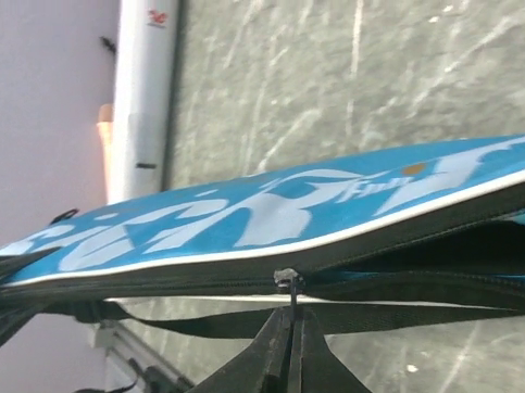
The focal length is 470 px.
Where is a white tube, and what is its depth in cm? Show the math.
Pixel: (146, 53)
Edge pixels: (114, 99), (168, 103)
Size in pixels = √((168 - 114)² + (103 - 99)²) = 54 px
Actual size ≈ 6.5 cm
Depth = focal length × actual size / size in pixels = 470 × 6.5 / 54 = 56.6 cm
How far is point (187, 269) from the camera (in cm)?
17.2
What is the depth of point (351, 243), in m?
0.138
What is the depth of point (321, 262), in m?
0.143
